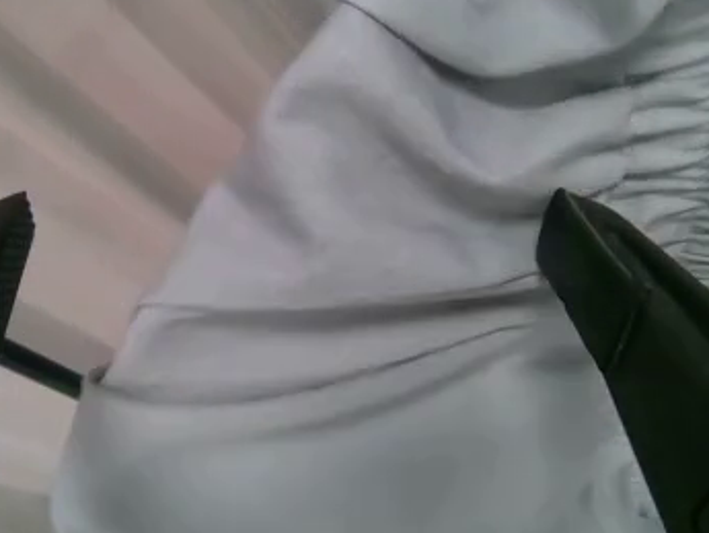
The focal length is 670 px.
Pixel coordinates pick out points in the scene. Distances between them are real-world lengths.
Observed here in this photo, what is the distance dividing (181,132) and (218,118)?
9.0cm

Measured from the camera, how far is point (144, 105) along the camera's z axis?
1.254 meters

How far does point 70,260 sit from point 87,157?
0.761ft

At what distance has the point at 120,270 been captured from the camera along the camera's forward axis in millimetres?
1394

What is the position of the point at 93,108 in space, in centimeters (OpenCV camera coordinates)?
(-48.9, -29.8, 117.8)

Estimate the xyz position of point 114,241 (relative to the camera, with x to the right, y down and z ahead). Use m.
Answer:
(-0.507, -0.051, 1.348)

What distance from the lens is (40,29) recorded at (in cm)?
104.8

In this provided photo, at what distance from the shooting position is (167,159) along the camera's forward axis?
1.343 meters

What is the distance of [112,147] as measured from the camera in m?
1.232

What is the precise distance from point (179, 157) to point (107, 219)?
20.0cm

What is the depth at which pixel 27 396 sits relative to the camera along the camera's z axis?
1343 millimetres

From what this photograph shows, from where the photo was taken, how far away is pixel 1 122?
3.513 ft

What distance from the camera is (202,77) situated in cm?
131.0

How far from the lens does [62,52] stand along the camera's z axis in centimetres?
109.5

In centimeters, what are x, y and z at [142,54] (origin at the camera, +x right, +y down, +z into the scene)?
(-40.0, -40.4, 119.9)
